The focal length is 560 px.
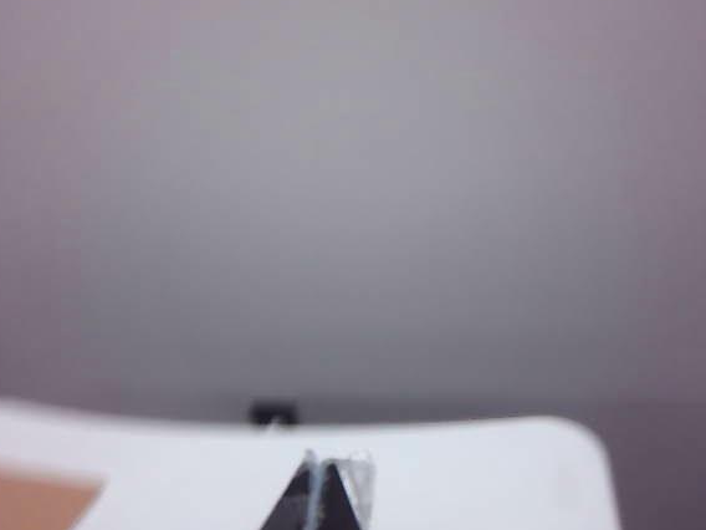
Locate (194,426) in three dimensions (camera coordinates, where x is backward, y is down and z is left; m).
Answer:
(-1.139, 0.320, 0.314)

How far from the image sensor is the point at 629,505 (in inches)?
38.92

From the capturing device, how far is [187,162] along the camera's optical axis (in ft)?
2.852

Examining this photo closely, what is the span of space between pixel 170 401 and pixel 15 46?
66.6 cm

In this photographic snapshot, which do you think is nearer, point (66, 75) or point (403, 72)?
point (403, 72)

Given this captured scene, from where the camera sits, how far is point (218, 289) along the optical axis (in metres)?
0.967

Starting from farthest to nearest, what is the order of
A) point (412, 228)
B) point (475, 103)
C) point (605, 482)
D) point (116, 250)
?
point (116, 250), point (412, 228), point (475, 103), point (605, 482)

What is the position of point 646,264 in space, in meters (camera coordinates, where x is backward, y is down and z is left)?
(-0.780, -0.001, -0.408)

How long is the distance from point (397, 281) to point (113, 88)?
0.510m

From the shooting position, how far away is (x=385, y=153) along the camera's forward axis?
791 millimetres

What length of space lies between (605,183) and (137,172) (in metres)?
0.692

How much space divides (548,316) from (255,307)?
1.564ft

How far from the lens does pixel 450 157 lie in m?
0.773

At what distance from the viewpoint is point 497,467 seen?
19.75 inches

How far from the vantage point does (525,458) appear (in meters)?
0.505

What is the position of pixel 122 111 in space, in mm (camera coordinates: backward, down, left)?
(-855, -230, 345)

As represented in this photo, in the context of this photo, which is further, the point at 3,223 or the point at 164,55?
the point at 3,223

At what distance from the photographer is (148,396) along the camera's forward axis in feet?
3.708

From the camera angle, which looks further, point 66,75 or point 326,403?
point 326,403

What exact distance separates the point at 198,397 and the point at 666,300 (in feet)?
2.716

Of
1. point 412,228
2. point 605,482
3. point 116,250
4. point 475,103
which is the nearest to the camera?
point 605,482

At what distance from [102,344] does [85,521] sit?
2.051 ft

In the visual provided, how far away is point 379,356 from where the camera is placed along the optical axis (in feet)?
3.133
